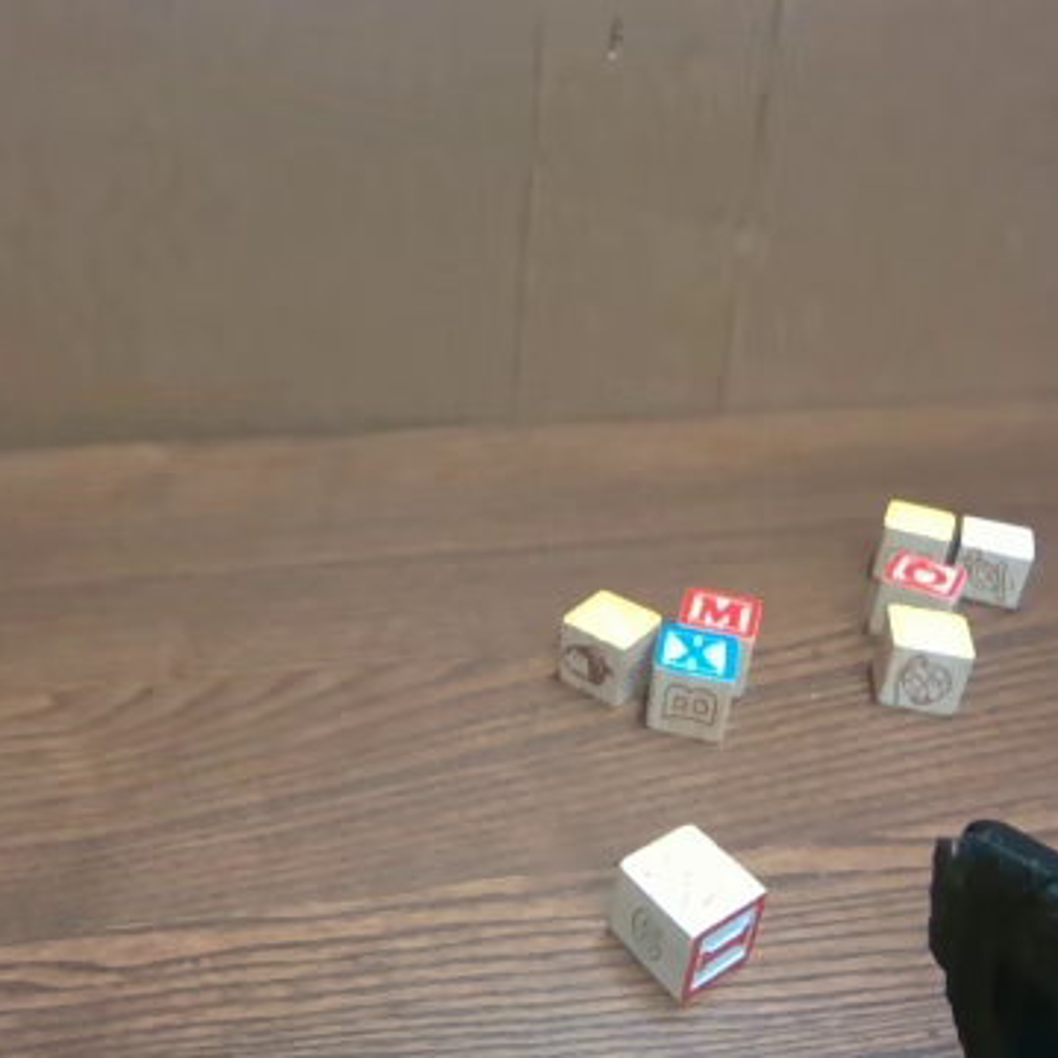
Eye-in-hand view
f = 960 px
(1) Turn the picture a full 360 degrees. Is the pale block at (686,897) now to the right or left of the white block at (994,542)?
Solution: left
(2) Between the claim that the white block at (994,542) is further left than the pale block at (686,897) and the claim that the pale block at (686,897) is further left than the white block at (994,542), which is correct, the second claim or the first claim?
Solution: the second claim
